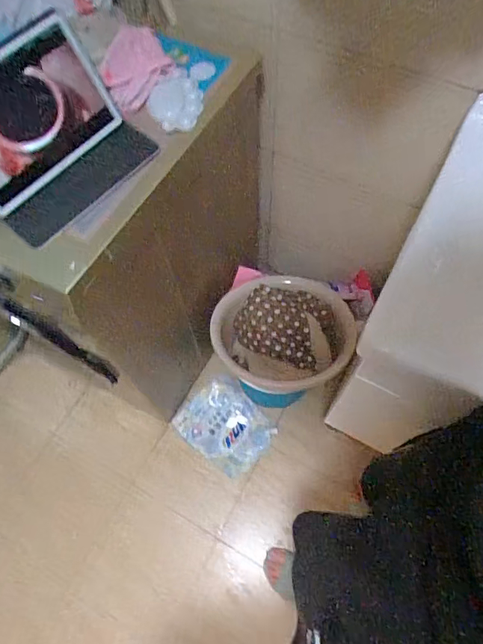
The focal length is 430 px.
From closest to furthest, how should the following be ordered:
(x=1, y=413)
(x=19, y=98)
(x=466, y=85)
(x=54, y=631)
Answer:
(x=19, y=98) < (x=466, y=85) < (x=54, y=631) < (x=1, y=413)

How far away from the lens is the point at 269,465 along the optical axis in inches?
51.14

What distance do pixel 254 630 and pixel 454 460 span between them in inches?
40.58

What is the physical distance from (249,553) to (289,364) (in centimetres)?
60.0

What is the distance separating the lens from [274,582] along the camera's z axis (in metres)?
1.163

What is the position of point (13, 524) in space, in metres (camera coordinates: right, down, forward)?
(-0.679, 0.603, 1.276)

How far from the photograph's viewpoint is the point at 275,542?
123.0cm

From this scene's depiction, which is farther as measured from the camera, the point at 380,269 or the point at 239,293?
the point at 380,269

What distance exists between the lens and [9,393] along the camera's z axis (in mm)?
1466

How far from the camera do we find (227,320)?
1141mm

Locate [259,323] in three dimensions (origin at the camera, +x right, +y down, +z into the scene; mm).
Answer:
(44, 3, 1034)

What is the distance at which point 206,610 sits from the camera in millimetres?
1164

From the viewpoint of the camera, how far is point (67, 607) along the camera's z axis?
1.130 meters

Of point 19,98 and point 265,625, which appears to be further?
point 265,625

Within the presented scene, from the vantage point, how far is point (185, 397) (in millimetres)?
1372

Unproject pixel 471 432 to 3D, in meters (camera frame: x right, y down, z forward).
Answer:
(0.216, 0.104, 0.403)

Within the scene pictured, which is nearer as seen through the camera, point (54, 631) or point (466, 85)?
point (466, 85)

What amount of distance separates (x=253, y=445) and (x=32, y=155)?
3.247 feet

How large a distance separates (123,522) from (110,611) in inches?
8.47

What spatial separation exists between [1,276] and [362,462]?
42.35 inches

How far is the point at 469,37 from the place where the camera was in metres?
0.608

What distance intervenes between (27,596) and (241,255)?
108.8cm

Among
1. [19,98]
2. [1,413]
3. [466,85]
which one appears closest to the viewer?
[19,98]
